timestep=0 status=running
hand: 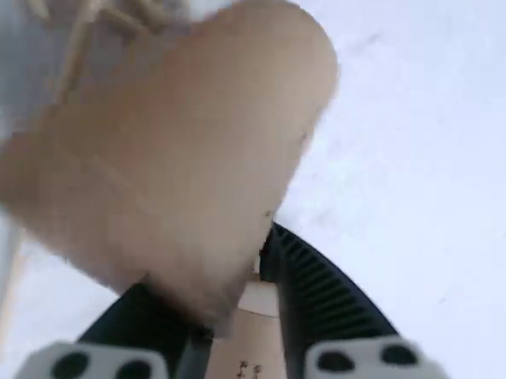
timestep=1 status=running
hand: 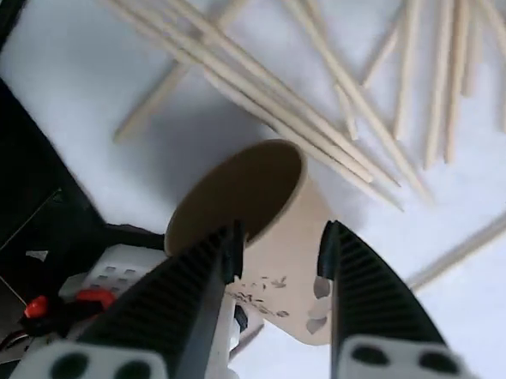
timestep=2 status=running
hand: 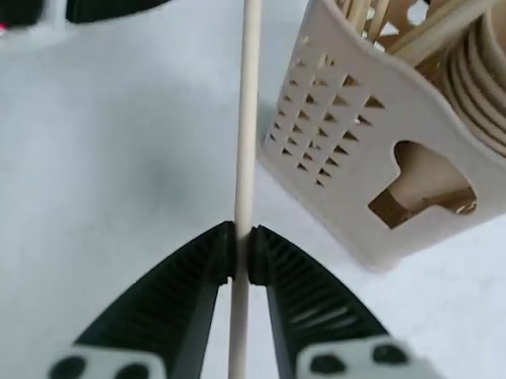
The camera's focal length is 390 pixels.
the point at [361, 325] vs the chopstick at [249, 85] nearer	The point at [361, 325].
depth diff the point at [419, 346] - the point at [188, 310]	18.8 cm.
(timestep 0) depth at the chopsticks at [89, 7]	13.5 cm.
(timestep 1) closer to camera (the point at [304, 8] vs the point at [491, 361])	The point at [304, 8].
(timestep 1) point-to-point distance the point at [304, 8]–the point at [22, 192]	16.0 cm.
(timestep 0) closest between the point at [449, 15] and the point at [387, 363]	The point at [387, 363].
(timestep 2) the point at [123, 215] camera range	28.7 cm.
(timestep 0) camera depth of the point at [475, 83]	25.6 cm.
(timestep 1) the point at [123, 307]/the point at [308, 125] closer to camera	The point at [123, 307].
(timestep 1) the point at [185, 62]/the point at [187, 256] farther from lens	The point at [185, 62].
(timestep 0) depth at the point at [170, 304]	9.8 cm.
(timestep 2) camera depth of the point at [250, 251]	13.4 cm.
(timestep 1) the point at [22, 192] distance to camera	19.6 cm.
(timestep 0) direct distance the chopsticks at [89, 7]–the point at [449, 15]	20.2 cm.
